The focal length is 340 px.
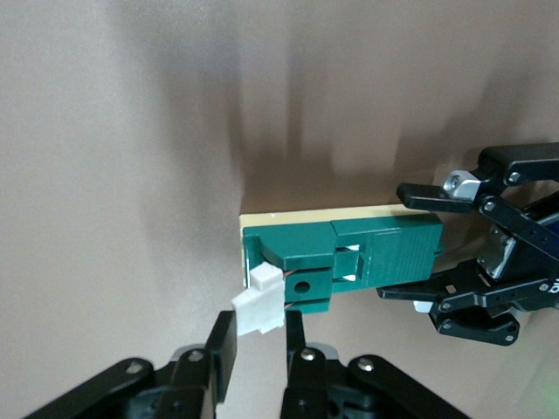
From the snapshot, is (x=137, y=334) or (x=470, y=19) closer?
(x=470, y=19)

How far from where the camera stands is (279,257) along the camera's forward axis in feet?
0.567

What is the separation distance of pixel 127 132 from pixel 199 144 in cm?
3.7

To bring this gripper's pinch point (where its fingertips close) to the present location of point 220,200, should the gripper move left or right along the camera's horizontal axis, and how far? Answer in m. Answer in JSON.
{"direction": "left", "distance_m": 0.026}

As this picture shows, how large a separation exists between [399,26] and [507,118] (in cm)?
9.4

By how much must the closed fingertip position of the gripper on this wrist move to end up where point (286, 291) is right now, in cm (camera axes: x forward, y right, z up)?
(1.6, 1.3, 1.7)

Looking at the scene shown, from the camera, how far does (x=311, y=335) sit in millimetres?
266

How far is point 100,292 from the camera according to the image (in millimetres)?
217

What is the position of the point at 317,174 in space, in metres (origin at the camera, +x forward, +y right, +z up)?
(0.203, 0.021, 0.022)

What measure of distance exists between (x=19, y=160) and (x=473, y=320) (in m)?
0.290

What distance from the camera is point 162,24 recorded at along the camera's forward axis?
15.6cm

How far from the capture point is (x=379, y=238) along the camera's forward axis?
0.636ft

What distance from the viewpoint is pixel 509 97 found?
0.201 meters

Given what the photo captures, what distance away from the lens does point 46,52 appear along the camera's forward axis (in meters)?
0.154

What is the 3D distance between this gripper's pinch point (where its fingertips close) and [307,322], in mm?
103

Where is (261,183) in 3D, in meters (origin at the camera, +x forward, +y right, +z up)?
(0.200, -0.012, 0.016)

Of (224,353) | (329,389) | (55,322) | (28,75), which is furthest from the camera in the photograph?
(55,322)

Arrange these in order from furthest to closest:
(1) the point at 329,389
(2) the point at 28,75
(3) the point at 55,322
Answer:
1. (3) the point at 55,322
2. (2) the point at 28,75
3. (1) the point at 329,389

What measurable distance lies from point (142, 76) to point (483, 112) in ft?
0.635

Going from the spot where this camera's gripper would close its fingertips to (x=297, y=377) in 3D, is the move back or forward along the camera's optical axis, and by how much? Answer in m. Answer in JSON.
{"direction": "back", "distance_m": 0.061}

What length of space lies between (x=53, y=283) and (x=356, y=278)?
188mm

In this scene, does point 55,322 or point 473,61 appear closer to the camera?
point 473,61

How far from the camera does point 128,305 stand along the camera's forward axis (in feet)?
0.739

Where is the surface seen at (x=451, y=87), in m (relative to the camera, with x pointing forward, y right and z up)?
(0.192, 0.097, 0.071)

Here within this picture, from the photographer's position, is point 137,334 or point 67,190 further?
point 137,334

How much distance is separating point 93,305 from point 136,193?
88mm

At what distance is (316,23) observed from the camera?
0.166 meters
